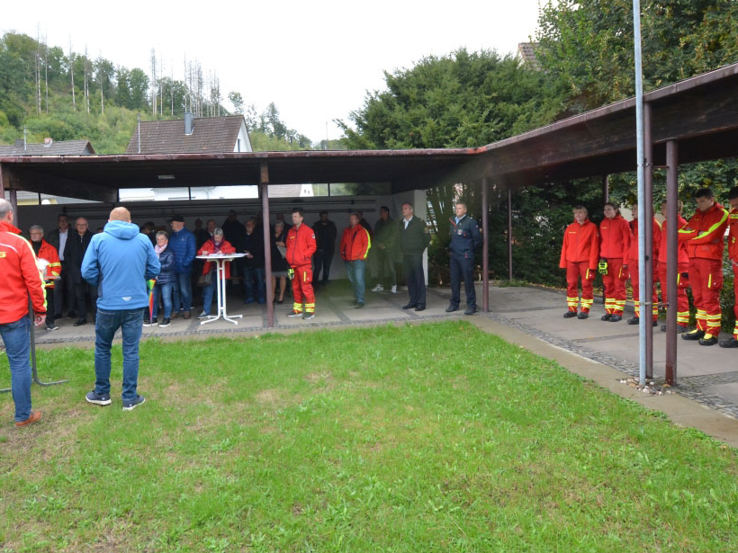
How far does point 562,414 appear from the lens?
15.4ft

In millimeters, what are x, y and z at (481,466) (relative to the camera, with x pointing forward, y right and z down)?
(3815, 739, 1240)

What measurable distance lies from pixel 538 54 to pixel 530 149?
36.5 feet

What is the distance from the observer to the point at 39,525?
3351mm

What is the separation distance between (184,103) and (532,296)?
70.6m

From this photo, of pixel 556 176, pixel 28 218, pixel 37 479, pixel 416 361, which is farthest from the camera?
pixel 28 218

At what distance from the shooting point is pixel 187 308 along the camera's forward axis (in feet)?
34.4

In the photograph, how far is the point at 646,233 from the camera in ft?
17.5

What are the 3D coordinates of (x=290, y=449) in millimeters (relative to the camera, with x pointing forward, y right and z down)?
(4208, -559, 1234)

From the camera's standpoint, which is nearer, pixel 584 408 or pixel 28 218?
pixel 584 408

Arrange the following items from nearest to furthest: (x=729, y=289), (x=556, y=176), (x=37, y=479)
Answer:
(x=37, y=479), (x=729, y=289), (x=556, y=176)

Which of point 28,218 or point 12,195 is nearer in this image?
point 12,195

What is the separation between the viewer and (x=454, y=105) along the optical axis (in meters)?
15.7

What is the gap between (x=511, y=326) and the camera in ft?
28.7

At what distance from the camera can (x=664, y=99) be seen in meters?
5.19

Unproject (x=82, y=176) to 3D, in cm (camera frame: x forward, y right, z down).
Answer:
(1072, -515, -180)

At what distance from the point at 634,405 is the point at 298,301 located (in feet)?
21.2

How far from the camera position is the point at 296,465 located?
12.9ft

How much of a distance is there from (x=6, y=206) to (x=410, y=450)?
3.81 metres

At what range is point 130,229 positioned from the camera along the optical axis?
209 inches

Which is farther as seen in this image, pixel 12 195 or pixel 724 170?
pixel 724 170

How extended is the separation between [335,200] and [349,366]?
27.9 feet

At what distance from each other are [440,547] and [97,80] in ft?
294
